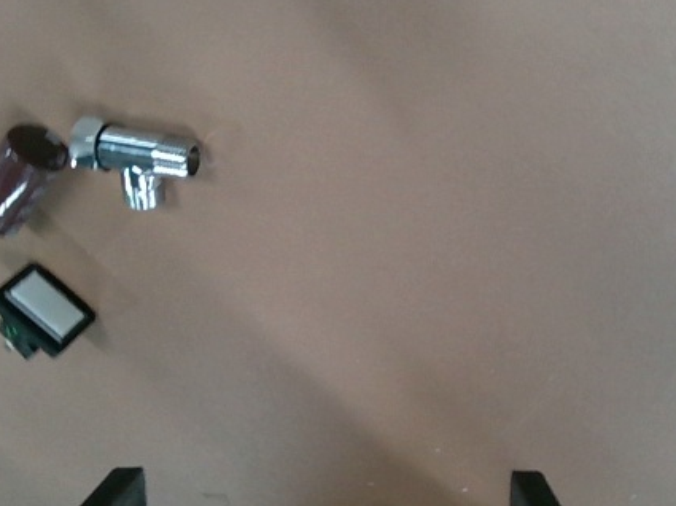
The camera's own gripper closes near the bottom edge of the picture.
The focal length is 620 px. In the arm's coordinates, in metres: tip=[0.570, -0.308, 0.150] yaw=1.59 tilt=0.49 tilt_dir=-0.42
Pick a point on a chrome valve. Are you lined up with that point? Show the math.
Chrome valve: pixel (135, 151)
Going straight down, the gripper lands at: (412, 241)
Error right in the image ≈ -0.127 m
Error up in the image ≈ 0.043 m
Image right, in the arm's axes = (cos(yaw), sin(yaw)) = (cos(1.59), sin(1.59)) = (-0.019, 1.000)
Image up, in the arm's axes = (-sin(yaw), cos(yaw)) = (-1.000, -0.019)
Move = error right × image right + error up × image up = -0.127 × (-0.019, 1.000) + 0.043 × (-1.000, -0.019) = (-0.041, -0.128) m
Goal = tip + move = (0.570, -0.308) + (-0.041, -0.128) = (0.529, -0.436) m
Length of the move = √((-0.041)² + (-0.128)²) = 0.134 m
Lined up (within 0.02 m)? 0.134 ≥ 0.02, so no
